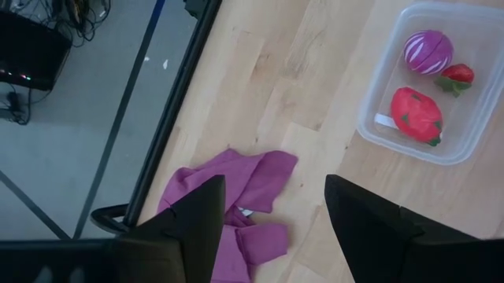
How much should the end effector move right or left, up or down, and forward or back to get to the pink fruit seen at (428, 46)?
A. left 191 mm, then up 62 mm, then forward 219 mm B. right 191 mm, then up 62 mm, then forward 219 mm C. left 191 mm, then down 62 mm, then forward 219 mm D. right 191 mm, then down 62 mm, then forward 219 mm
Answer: B
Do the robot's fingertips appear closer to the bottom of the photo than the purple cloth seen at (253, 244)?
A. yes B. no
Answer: B
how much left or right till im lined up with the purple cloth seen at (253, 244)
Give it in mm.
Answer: Left 12 mm
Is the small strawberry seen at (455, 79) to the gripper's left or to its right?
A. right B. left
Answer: A
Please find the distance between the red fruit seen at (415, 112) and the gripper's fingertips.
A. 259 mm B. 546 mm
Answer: A
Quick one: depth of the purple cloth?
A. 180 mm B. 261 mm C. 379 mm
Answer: C
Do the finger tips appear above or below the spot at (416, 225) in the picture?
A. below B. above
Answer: B
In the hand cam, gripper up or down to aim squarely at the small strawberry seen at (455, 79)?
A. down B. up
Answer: B
